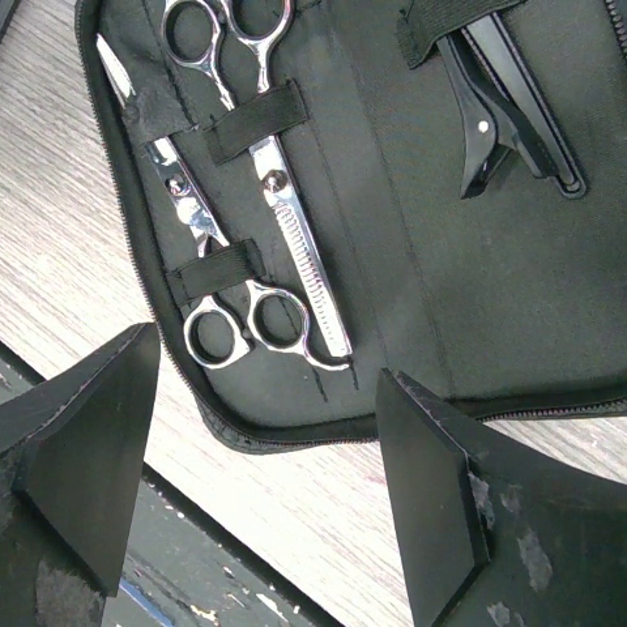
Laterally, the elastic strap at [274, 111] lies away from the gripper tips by 0.4 cm right.
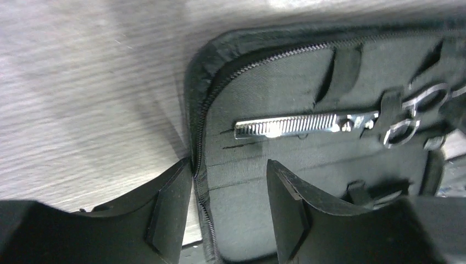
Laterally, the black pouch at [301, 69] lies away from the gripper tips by 3.9 cm right.
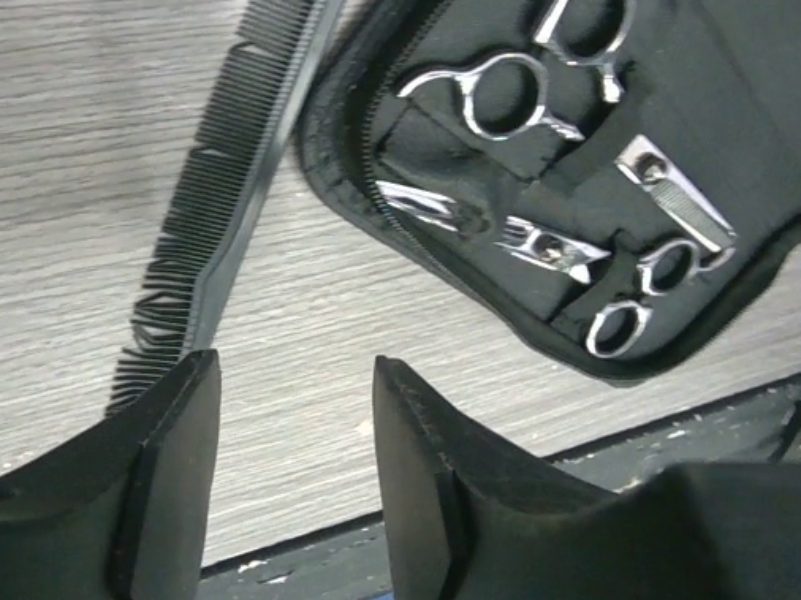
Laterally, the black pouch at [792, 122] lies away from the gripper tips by 17.2 cm right.
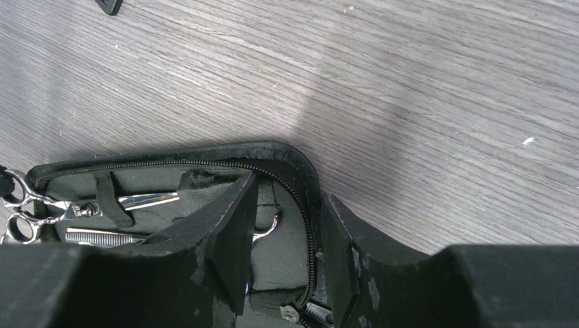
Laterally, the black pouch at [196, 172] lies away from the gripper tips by 5.2 cm left.
